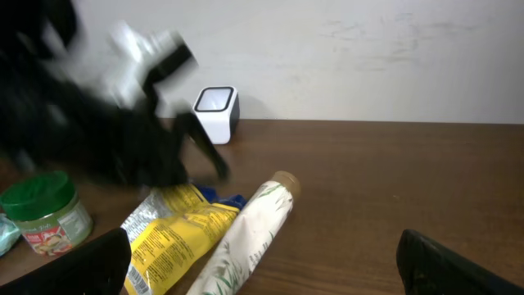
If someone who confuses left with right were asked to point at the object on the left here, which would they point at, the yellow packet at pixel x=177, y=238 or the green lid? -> the yellow packet
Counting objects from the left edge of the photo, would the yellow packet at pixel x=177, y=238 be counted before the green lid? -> no
